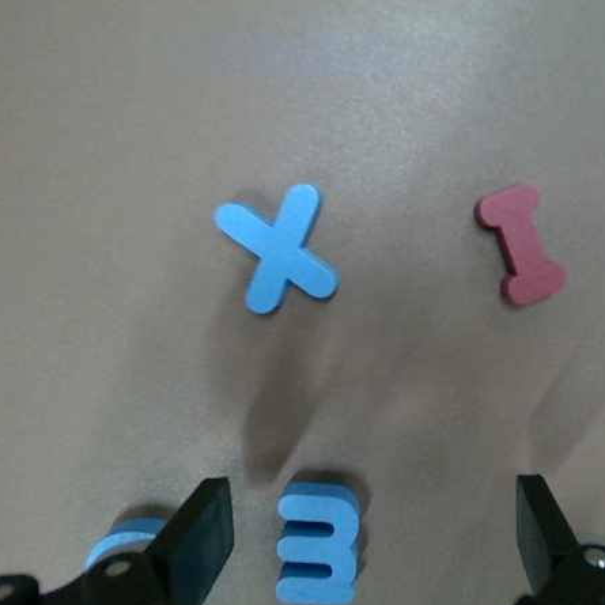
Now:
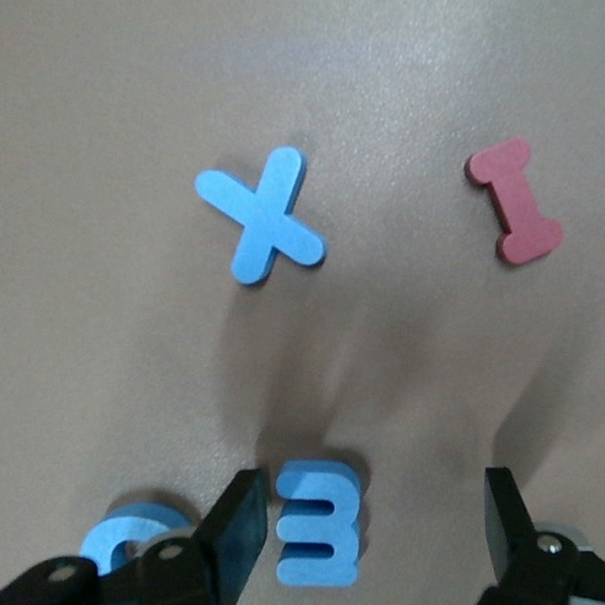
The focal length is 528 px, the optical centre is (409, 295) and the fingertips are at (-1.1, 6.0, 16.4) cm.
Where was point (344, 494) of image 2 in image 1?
[344, 517]
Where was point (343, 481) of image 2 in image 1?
[343, 505]
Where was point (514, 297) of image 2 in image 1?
[517, 334]
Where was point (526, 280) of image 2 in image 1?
[529, 319]
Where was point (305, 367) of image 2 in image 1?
[312, 394]
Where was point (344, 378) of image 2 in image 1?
[349, 406]
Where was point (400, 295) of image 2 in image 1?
[406, 328]
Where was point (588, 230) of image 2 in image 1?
[590, 273]
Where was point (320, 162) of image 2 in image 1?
[335, 198]
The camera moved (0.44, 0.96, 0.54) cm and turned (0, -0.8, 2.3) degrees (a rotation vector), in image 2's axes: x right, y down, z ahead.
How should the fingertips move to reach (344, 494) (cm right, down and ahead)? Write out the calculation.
Same point in image 1: (344, 517)
Lens distortion: small
With the camera's turn undone = (344, 517) rotated by (0, 0.8, -2.3) degrees = (360, 519)
Parallax in y = 519 - 494 = 25 px
Pixels from centre = 519 - 295 = 224 px
Depth = (focal length * move down - pixels from centre * move ahead) / parallax = (528 * 0.96 - 224 * 0.54) / 25 = (506.88 - 120.96) / 25 = 385.92 / 25 = 15.4 cm
Right of the camera = (x - centre x) * depth / focal length = (344 - 409) * 15.4 / 528 = -1.9 cm
Down from the camera = (y - centre y) * depth / focal length = (494 - 295) * 15.4 / 528 = 5.8 cm
From the fingertips = (right, down, depth) - fingertips = (-1.9, 5.8, 15.4) - (-1.1, 6.0, 16.4) = (-0.8, -0.2, -1.0) cm
Would the fingertips close on that exact spot? yes
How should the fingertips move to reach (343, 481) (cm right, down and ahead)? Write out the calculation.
Same point in image 1: (343, 505)
Lens distortion: small
With the camera's turn undone = (343, 505) rotated by (0, 0.8, -2.3) degrees = (359, 507)
Parallax in y = 507 - 481 = 26 px
Pixels from centre = 507 - 295 = 212 px
Depth = (focal length * move down - pixels from centre * move ahead) / parallax = (528 * 0.96 - 212 * 0.54) / 26 = (506.88 - 114.48) / 26 = 392.4 / 26 = 15.1 cm
Right of the camera = (x - centre x) * depth / focal length = (343 - 409) * 15.1 / 528 = -1.9 cm
Down from the camera = (y - centre y) * depth / focal length = (481 - 295) * 15.1 / 528 = 5.3 cm
From the fingertips = (right, down, depth) - fingertips = (-1.9, 5.3, 15.1) - (-1.1, 6.0, 16.4) = (-0.8, -0.7, -1.3) cm
Would the fingertips close on that exact spot? yes
